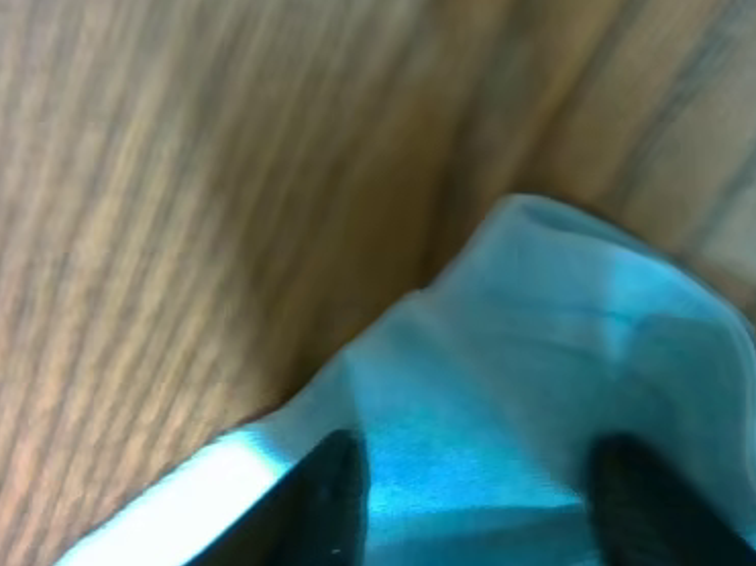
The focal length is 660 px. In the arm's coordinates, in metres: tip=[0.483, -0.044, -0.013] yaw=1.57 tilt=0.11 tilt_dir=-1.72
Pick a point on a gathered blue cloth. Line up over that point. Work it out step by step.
Gathered blue cloth: at (563, 343)
Where the gripper would land: (477, 468)
Error right in the image ≈ 0.011 m
Error up in the image ≈ 0.023 m
Image right, in the arm's axes = (cos(yaw), sin(yaw)) = (cos(1.57), sin(1.57)) = (0.001, 1.000)
Image up, in the arm's axes = (-sin(yaw), cos(yaw)) = (-1.000, 0.001)
Move = error right * image right + error up * image up = 0.011 * (0.001, 1.000) + 0.023 * (-1.000, 0.001) = (-0.023, 0.011) m
Target = tip + move = (0.483, -0.044) + (-0.023, 0.011) = (0.460, -0.033) m
Distance to move = sqrt((-0.023)^2 + 0.011^2) = 0.025 m
Lined up to begin with (within 0.02 m)? 0.025 >= 0.02, so no
